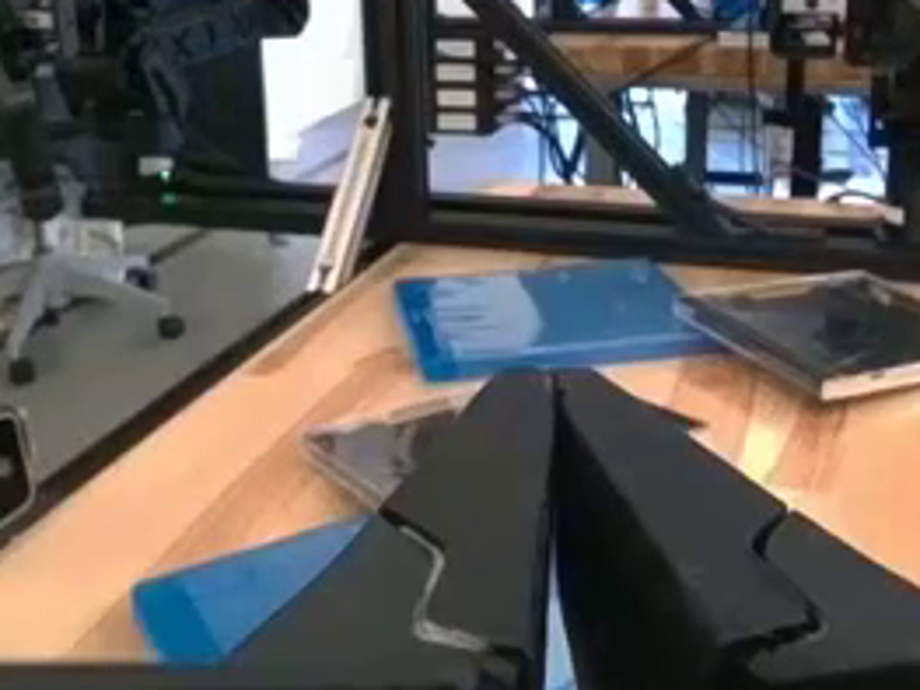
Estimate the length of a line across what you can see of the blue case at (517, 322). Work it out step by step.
Real span ≈ 15.4 cm
Edges: (407, 333), (672, 307)
Apparent span = sqrt((672 - 407)^2 + (333 - 307)^2) = 266 px
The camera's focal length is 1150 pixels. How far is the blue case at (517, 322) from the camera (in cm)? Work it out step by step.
Depth = focal length * real span / apparent span = 1150 * 15.4 / 266 = 66.6 cm
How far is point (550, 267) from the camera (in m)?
0.740
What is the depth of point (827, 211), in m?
0.786
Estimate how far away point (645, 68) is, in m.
1.871
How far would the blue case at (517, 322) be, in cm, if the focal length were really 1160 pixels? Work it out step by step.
Depth = focal length * real span / apparent span = 1160 * 15.4 / 266 = 67.2 cm
